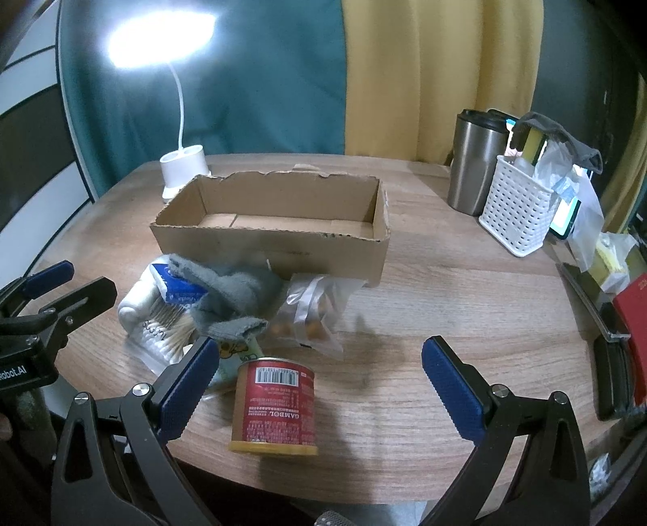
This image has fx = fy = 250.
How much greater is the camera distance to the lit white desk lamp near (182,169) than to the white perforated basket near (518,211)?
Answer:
approx. 14.3 centimeters
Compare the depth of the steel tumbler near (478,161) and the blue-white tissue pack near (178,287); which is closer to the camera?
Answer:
the blue-white tissue pack
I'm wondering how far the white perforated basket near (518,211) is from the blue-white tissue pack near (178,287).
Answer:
approx. 40.5 centimeters
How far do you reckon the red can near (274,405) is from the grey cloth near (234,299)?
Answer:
approx. 8.7 centimeters
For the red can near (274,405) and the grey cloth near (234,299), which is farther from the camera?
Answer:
the grey cloth
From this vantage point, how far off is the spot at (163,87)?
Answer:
approx. 40.5 centimeters
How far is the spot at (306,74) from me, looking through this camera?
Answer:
approx. 39.6 centimeters
